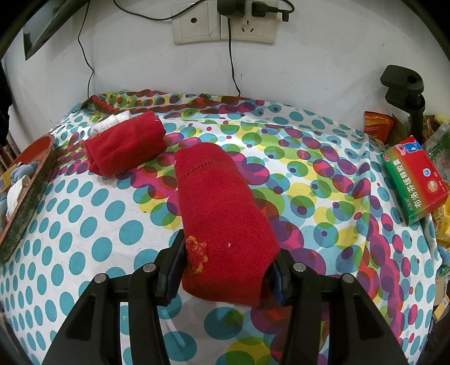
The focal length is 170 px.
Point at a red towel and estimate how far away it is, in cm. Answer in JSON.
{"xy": [232, 246], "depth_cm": 8.2}
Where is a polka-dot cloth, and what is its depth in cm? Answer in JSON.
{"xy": [314, 174], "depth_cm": 17.0}
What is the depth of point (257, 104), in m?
0.263
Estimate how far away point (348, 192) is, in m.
0.150
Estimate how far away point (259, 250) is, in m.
0.080
